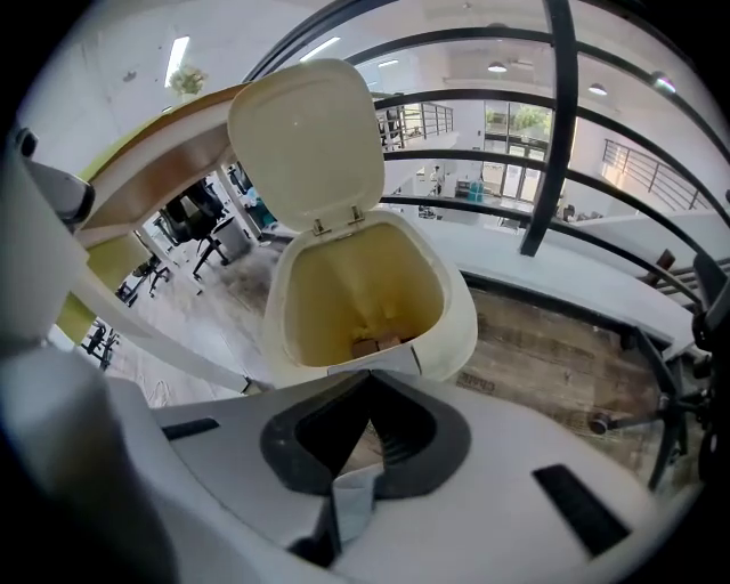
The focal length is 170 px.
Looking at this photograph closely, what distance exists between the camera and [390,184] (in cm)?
214.1

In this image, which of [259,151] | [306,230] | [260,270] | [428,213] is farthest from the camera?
[428,213]

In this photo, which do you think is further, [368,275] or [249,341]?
[249,341]

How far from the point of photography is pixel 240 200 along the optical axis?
115.6 cm

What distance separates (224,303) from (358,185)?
1.10 metres

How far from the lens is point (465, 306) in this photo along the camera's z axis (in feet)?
0.47

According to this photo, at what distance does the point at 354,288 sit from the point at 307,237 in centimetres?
13.1

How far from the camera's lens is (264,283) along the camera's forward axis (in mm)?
901

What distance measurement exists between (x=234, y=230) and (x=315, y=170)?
1525 millimetres

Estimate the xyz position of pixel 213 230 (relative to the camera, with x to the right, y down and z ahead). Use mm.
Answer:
(-1340, -487, 1145)

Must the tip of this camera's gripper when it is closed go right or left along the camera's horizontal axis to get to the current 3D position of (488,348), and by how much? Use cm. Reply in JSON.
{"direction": "right", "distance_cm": 36.6}

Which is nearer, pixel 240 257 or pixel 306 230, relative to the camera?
pixel 306 230

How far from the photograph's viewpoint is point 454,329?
0.436ft

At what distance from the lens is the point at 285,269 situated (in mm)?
242

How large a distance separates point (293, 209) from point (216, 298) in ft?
3.81

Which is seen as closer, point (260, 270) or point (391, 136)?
point (260, 270)

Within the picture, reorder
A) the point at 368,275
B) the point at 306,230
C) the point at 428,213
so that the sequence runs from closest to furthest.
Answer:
1. the point at 306,230
2. the point at 368,275
3. the point at 428,213

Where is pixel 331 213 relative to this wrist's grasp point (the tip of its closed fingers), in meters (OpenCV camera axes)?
(-0.057, -0.176, 0.163)

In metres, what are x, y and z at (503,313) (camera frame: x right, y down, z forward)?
(0.455, 0.087, 0.499)

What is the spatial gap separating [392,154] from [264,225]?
1.20 meters

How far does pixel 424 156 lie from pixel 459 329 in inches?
22.51

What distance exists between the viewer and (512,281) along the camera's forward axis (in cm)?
47.9

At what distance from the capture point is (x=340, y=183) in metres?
0.23

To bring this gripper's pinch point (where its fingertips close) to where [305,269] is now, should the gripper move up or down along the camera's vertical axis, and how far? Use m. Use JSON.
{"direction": "up", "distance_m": 0.083}

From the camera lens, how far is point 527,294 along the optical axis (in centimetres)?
46.6

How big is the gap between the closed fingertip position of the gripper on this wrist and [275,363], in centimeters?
9.9

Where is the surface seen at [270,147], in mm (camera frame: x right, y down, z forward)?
(-127, -180, 167)
